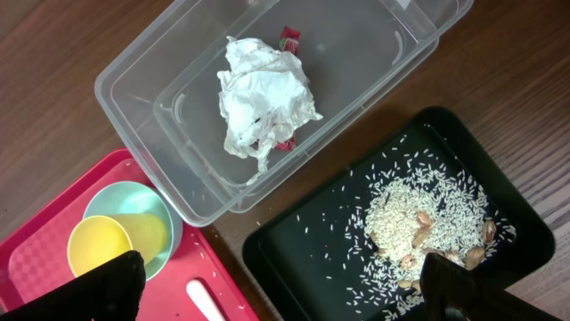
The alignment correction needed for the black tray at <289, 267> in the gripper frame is 0.8 centimeters right and 19.3 centimeters down.
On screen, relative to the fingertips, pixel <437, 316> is lower.
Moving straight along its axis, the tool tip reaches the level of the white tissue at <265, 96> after 24.0 centimeters.
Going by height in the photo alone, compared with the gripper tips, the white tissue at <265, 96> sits higher.
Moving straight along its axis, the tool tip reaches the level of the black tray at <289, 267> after 19.2 centimeters.
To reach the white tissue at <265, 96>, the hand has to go left.
